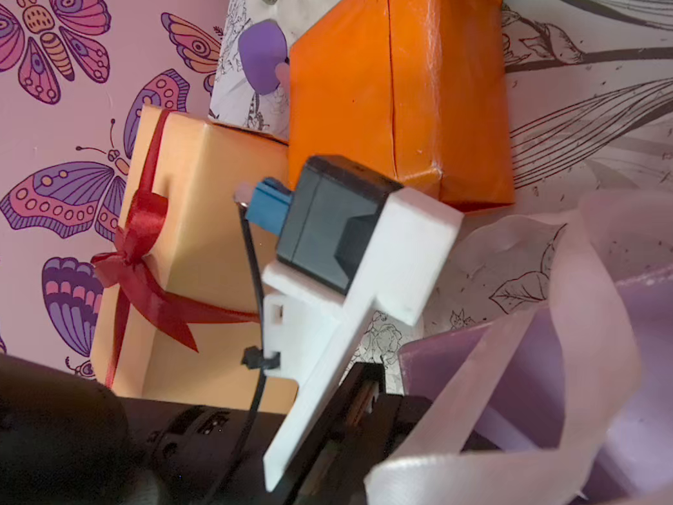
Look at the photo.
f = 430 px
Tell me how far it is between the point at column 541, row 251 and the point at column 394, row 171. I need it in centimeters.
The distance is about 9.6 centimeters.
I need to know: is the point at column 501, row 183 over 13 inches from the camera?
No.
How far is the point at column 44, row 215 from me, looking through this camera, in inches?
It's about 24.8 inches away.
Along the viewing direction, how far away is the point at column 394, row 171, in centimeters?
Around 22.8 centimeters.
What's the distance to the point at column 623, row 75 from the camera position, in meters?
Its depth is about 0.219 meters.
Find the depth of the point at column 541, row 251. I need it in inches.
That's 9.4 inches.
